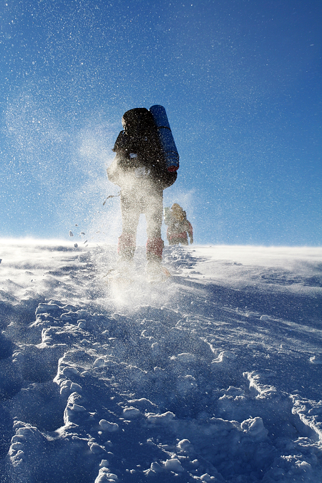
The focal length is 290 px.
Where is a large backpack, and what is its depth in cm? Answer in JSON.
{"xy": [138, 136], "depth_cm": 294.4}
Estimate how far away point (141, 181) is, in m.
2.881
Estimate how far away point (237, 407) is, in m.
1.314
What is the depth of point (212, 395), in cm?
137.6
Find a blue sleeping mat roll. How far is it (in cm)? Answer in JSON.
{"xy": [166, 137], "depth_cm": 285.6}
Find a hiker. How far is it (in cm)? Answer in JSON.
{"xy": [141, 183], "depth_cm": 289.5}
